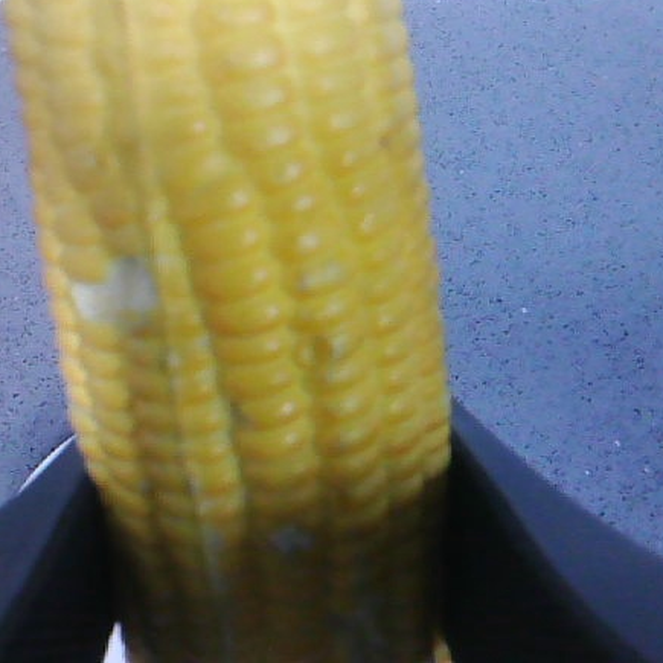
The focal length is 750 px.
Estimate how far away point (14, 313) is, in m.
0.440
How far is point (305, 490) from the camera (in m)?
0.089
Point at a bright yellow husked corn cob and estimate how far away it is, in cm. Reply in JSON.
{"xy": [215, 80], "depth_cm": 7.7}
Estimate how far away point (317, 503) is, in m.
0.090
